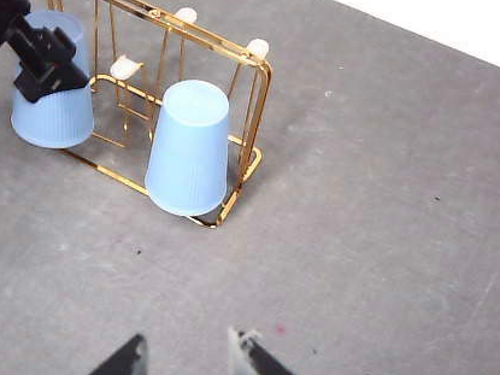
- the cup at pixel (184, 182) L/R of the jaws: Left.
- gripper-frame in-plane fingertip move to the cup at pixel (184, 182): Left 1.1 cm / down 5.5 cm.
